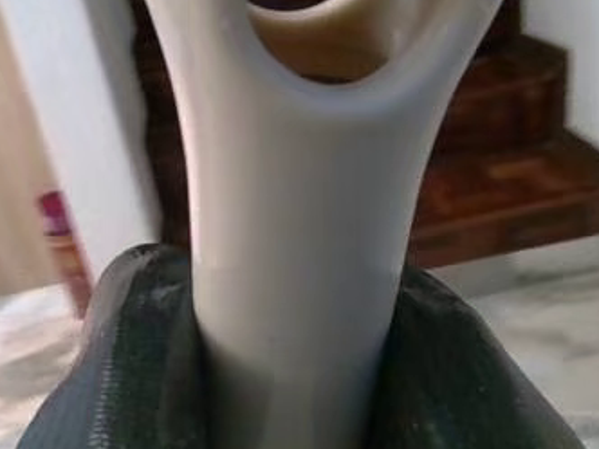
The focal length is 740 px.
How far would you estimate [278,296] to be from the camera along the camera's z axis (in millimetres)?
66

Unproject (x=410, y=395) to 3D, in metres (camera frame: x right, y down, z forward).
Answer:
(0.010, 0.016, 0.071)

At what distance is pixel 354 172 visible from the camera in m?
0.061

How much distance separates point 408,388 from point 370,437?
1.3 centimetres

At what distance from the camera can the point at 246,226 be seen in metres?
0.064

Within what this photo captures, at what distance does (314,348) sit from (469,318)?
0.022 m

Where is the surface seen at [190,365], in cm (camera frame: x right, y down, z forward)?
(-1.0, 1.3, 6.9)

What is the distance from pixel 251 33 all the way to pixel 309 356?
0.100 ft

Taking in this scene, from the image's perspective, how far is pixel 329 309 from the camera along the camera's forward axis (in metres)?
0.067

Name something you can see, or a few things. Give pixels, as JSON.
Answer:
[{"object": "cream broom handle", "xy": [311, 73]}]

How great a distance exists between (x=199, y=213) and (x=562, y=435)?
3.8 centimetres

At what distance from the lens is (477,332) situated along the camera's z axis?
0.262 ft

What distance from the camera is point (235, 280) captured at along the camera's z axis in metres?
0.067

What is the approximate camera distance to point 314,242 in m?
0.063

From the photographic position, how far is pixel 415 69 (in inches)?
2.44
